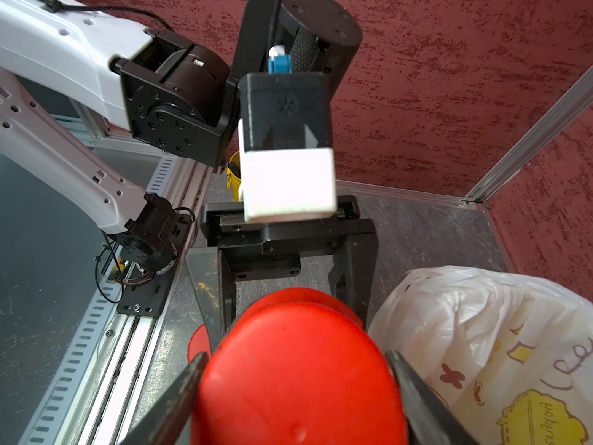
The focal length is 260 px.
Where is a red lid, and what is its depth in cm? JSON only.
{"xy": [298, 392], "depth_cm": 7.2}
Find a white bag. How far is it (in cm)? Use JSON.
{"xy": [531, 367], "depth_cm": 22.8}
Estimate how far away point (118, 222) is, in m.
0.343
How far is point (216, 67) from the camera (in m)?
0.203
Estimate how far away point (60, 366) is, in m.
0.386
